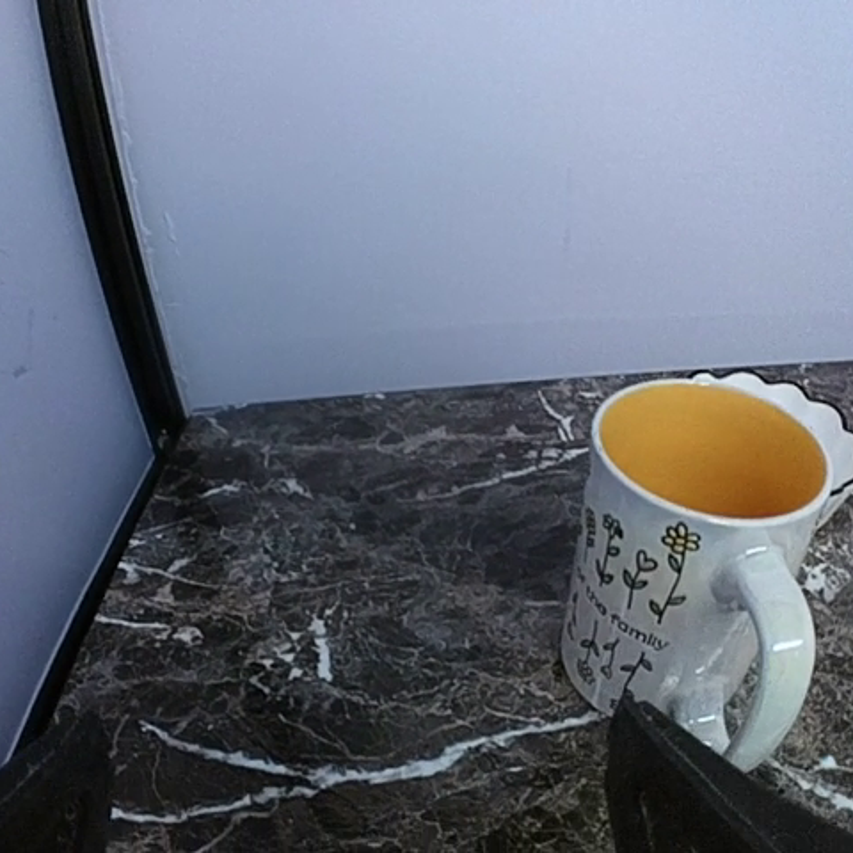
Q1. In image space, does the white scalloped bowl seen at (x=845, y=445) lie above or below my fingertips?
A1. above

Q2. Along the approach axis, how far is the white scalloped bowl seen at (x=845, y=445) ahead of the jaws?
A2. 191 millimetres

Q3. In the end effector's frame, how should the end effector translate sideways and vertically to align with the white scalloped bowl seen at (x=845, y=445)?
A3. right 294 millimetres, down 35 millimetres

